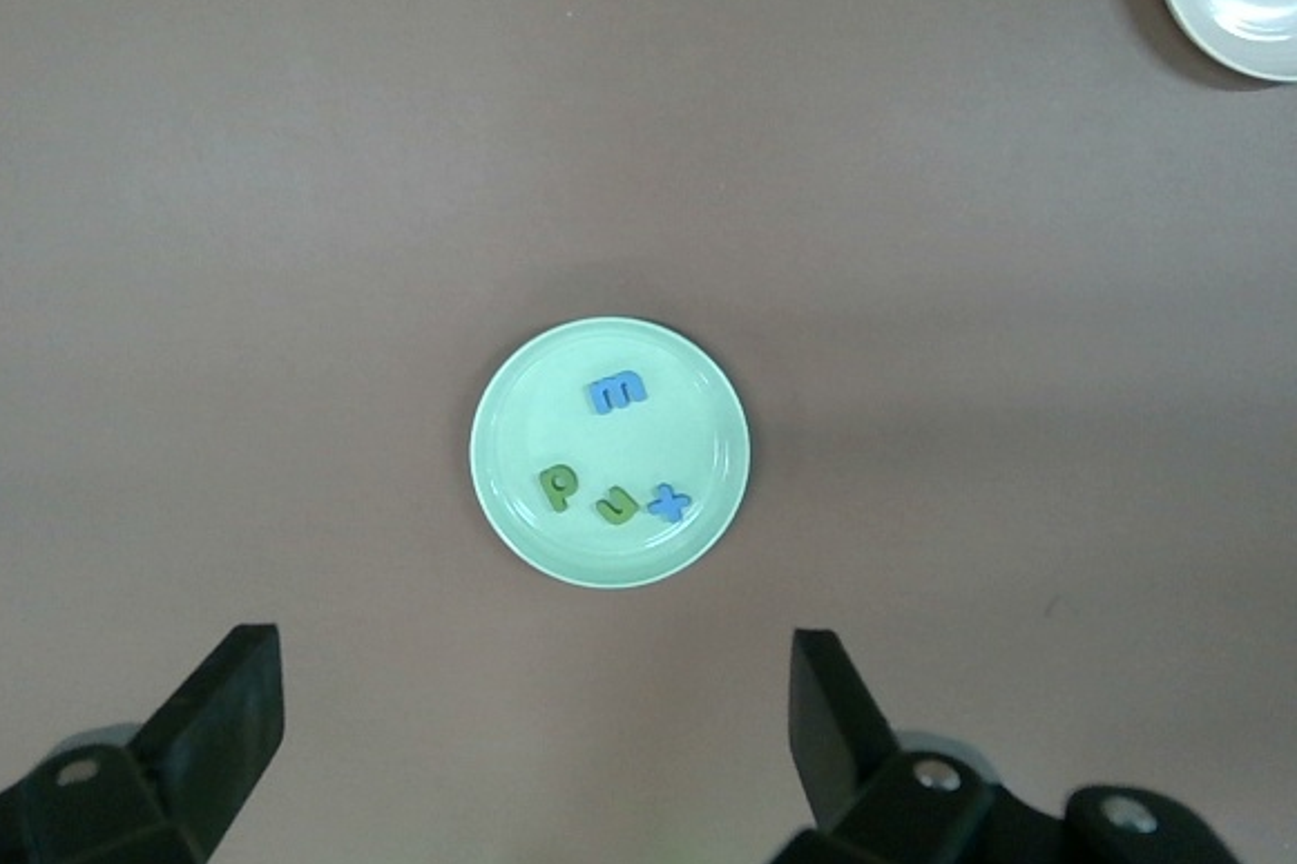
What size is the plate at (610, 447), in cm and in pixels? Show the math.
Actual span: about 19.9 cm
Edges: (472, 452), (748, 452)
Span in the image = 748 - 472 = 276 px
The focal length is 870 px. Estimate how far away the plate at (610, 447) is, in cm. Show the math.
Distance from the camera = focal length * actual span / span in the image = 870 * 19.9 / 276 = 62.7 cm
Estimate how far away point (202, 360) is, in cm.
63.8
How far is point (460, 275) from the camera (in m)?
0.629
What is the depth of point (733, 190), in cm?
62.0
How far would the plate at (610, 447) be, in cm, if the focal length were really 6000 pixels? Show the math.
Distance from the camera = focal length * actual span / span in the image = 6000 * 19.9 / 276 = 432.6 cm
